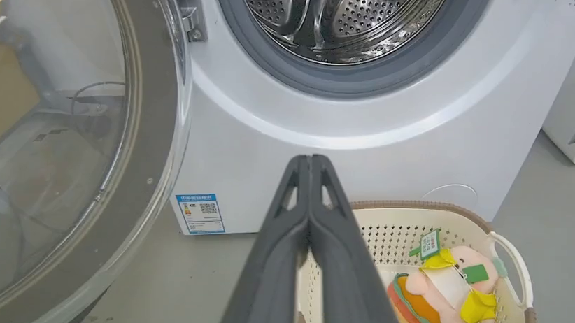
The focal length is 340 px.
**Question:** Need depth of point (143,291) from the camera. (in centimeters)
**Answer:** roughly 63 centimeters

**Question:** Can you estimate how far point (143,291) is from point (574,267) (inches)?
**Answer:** roughly 31 inches

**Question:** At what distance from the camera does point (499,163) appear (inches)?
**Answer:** roughly 21 inches

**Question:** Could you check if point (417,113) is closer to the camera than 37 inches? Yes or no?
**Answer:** yes

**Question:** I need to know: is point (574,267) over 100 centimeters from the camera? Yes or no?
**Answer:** no

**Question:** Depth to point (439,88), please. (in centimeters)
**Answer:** roughly 48 centimeters

